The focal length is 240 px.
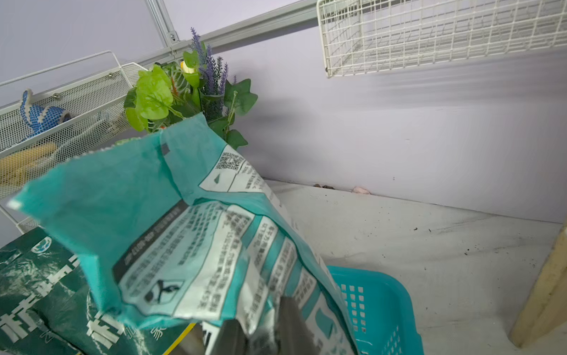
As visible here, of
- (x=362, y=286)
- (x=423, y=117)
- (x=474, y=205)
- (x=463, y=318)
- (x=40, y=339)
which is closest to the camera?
(x=40, y=339)

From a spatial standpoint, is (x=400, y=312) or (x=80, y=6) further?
(x=80, y=6)

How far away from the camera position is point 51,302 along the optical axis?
225 millimetres

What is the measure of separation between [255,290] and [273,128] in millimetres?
557

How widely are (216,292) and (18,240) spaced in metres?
0.327

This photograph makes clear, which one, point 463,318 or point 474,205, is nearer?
point 463,318

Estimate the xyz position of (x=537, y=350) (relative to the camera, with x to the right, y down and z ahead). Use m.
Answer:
(0.300, 0.193, 0.317)

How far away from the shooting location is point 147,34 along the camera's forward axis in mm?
579

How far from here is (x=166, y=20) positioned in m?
0.594

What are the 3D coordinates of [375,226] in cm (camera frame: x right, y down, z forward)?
(18.4, 9.2, 50.7)

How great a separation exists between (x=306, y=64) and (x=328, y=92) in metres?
0.066

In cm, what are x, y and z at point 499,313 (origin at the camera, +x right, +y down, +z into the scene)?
(28.9, 17.1, 35.3)

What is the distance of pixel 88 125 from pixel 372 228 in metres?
0.561

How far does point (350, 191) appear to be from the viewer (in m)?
0.609

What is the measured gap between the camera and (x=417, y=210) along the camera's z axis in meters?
0.517

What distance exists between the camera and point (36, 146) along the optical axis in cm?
33.1

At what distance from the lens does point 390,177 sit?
0.530 metres

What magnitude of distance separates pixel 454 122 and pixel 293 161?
34.2 centimetres

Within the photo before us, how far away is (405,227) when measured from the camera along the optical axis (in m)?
0.491

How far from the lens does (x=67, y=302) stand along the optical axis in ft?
0.726

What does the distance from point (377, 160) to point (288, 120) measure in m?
0.215

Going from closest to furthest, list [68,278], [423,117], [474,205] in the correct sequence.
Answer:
[68,278]
[423,117]
[474,205]

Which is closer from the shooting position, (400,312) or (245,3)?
(400,312)
